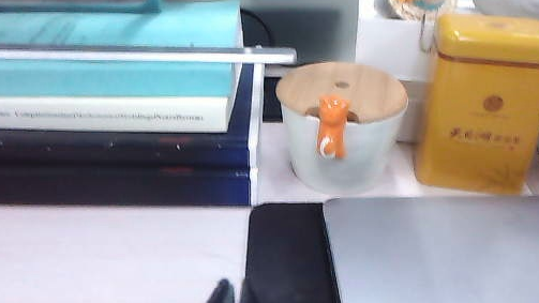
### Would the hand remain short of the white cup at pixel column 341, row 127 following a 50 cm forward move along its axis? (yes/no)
no

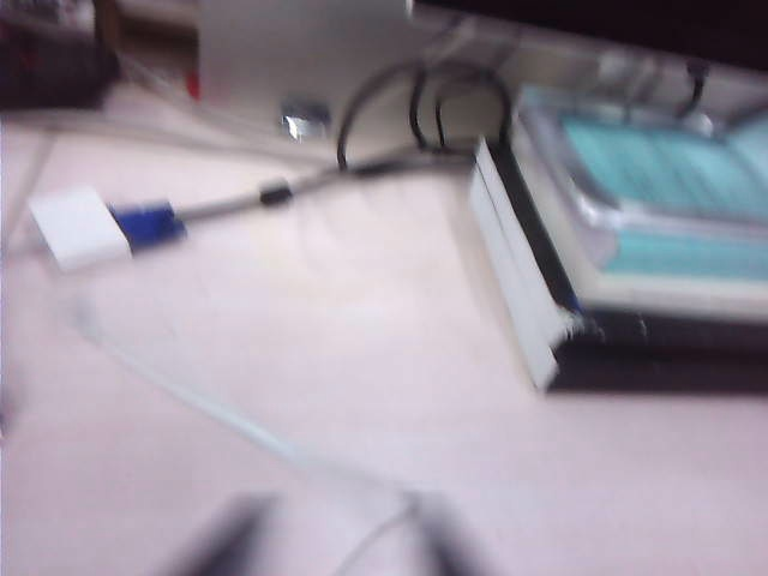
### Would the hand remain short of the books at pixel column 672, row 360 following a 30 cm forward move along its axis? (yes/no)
no

